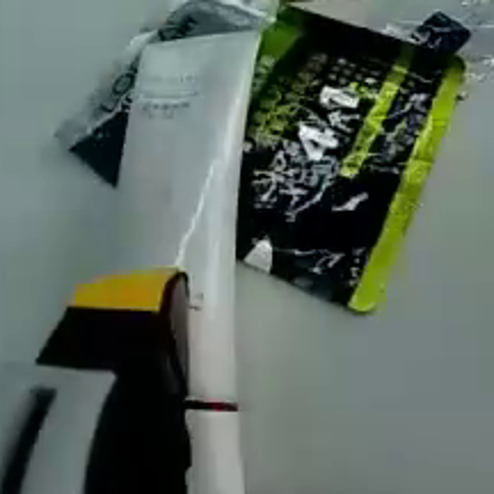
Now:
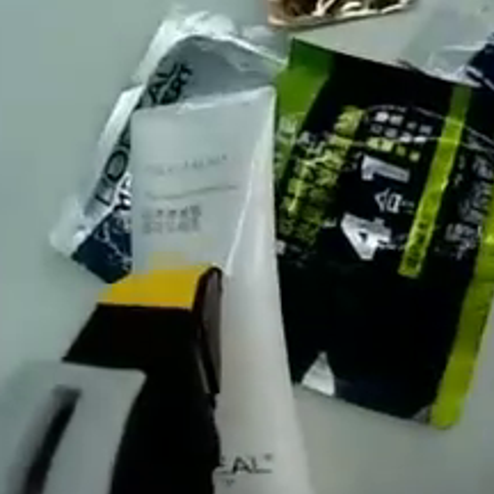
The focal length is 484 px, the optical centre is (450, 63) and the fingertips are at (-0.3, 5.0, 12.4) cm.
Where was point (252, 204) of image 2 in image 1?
[230, 110]
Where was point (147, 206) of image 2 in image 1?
[146, 102]
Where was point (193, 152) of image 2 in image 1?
[188, 69]
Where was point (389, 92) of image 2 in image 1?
[350, 45]
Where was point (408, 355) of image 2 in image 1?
[337, 247]
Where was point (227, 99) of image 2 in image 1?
[222, 37]
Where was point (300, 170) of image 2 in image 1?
[272, 92]
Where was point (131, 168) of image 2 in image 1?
[136, 81]
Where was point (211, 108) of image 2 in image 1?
[208, 41]
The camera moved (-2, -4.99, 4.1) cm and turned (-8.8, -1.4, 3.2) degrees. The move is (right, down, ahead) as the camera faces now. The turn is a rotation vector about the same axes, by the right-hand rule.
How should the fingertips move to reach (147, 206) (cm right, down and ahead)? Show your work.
Match in image 1: (146, 102)
Lens distortion: too large to triangulate
Estimated depth ~ 13.2 cm
Right of the camera ~ -10.0 cm
Down from the camera ~ 4.7 cm
Offset = (right, down, depth) - fingertips = (-10.0, 4.7, 13.2) - (-0.3, 5.0, 12.4) = (-9.7, -0.3, 0.8) cm
Would closing now pinch that exact spot? no
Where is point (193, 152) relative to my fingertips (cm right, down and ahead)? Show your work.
Match in image 1: (188, 69)
Lens distortion: large, but it mostly cancels out here
Corrected for the turn = (188, 69) rotated by (8.8, 1.4, -3.2) degrees = (200, 9)
Disparity in y = 9 - 152 = -143 px
Pixels from centre = 9 - 63 = -54 px
Depth = (focal length * move down - pixels from centre * move ahead) / disparity = (484 * (-4.99) - (-54) * 4.1) / (-143) = (-2415.16 - (-221.4)) / (-143) = -2193.76 / (-143) = 15.3 cm
Right of the camera ~ -9.1 cm
Down from the camera ~ 3.2 cm
Offset = (right, down, depth) - fingertips = (-9.1, 3.2, 15.3) - (-0.3, 5.0, 12.4) = (-8.8, -1.8, 2.9) cm
Would closing now pinch that exact spot? no
